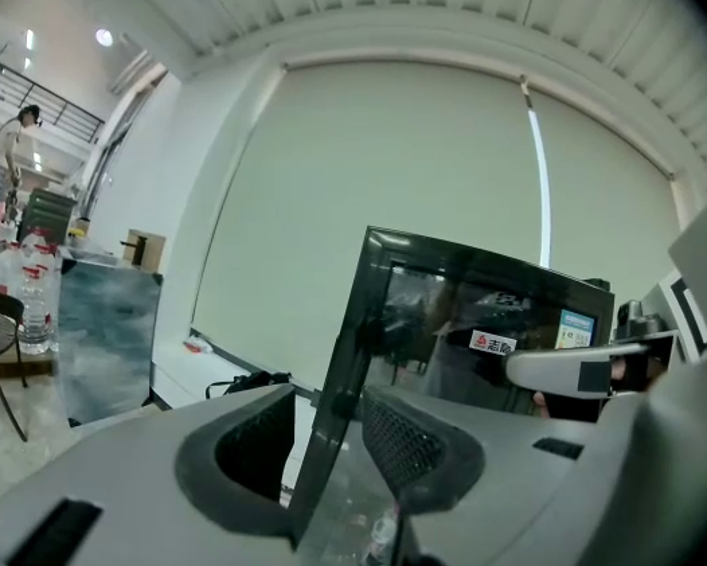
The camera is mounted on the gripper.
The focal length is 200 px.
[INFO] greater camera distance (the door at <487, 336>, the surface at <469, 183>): the surface at <469, 183>
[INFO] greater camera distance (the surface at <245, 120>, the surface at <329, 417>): the surface at <245, 120>
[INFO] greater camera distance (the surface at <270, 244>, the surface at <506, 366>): the surface at <270, 244>
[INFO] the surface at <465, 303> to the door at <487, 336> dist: 4.8 centimeters
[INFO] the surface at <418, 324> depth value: 23.1 centimeters
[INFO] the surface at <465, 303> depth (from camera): 22.5 centimeters
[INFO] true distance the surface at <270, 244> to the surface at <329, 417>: 90.2 centimeters
